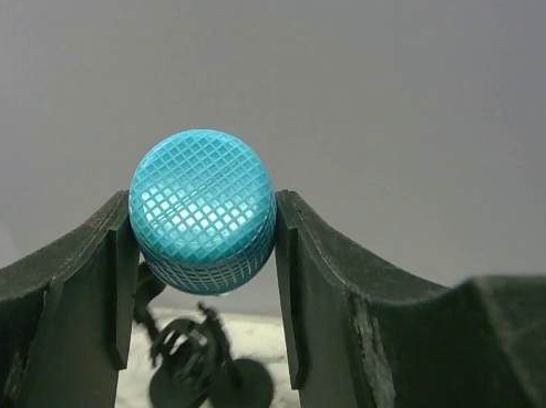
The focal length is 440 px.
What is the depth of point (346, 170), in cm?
62.5
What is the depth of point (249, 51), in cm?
58.0
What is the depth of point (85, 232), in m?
0.103
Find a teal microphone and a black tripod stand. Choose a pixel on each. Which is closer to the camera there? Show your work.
Teal microphone: at (201, 192), depth ≈ 11.8 cm
Black tripod stand: at (198, 369), depth ≈ 61.0 cm
Compare the depths: 11.8 < 61.0
Closer to the camera: teal microphone
